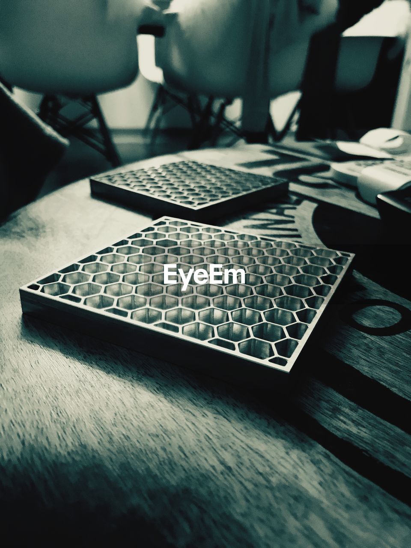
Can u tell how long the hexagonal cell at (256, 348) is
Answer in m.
0.01 metres
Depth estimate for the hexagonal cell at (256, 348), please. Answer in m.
0.21 metres
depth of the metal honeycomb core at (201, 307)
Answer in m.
0.23 metres
